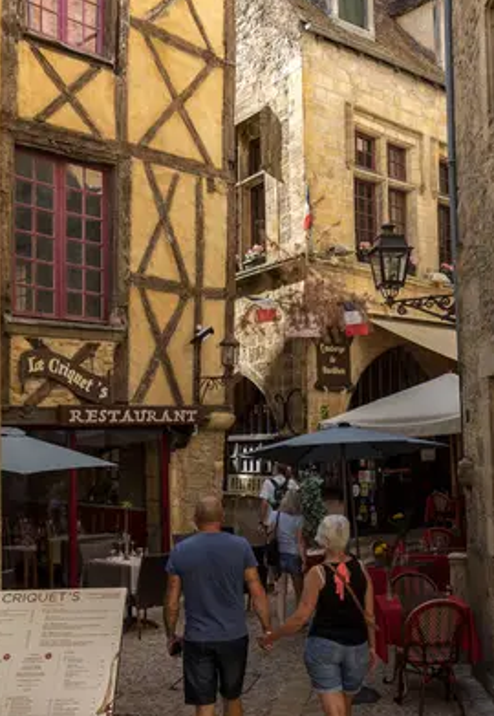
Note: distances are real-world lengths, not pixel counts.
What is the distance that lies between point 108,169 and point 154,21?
73.3 inches

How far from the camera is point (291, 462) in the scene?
30.2 ft

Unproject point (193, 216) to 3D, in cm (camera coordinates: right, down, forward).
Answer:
(-63, -165, 1078)

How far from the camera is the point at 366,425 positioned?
9.67 meters

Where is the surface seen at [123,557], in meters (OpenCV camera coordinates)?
(-1.22, 1.97, 9.06)

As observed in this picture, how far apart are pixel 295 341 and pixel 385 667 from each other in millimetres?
6431

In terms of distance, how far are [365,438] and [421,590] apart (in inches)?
84.8

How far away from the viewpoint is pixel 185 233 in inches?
421

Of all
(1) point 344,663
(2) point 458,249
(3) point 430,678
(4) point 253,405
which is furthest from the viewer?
(4) point 253,405

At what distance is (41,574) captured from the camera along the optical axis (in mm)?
9688

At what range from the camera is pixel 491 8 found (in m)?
6.54

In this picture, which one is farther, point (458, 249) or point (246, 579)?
point (458, 249)

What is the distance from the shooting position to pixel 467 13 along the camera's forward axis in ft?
23.9

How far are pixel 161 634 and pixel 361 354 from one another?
5984 mm

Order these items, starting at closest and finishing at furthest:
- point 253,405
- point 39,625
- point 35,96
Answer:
1. point 39,625
2. point 35,96
3. point 253,405

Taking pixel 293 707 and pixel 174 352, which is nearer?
pixel 293 707

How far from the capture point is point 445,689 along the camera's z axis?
20.4 ft

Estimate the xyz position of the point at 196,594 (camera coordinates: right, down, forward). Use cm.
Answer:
(-25, 120, 464)

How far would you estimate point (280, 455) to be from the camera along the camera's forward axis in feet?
29.8

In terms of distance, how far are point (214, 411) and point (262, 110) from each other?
5.62 m

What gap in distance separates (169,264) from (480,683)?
580cm

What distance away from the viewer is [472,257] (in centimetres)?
713
